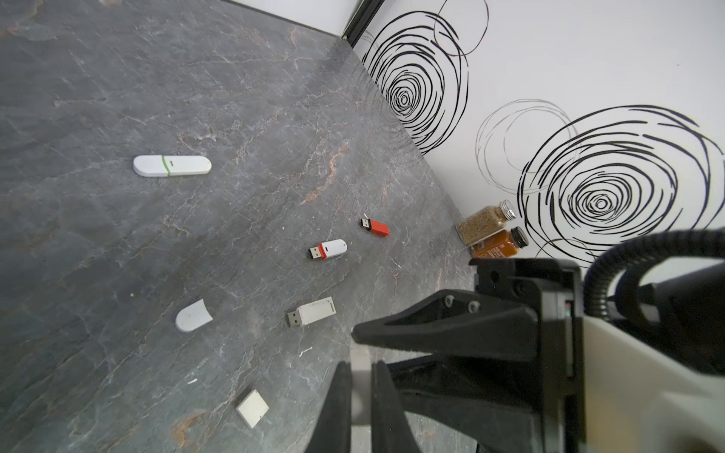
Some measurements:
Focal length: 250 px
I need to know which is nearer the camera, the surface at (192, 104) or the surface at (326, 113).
The surface at (192, 104).
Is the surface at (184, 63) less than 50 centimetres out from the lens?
Yes.
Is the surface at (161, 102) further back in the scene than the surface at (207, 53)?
No.
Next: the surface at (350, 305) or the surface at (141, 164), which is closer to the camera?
The surface at (141, 164).
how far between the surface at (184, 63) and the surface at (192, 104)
5.9 centimetres.
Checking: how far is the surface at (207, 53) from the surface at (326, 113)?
18.3 centimetres.
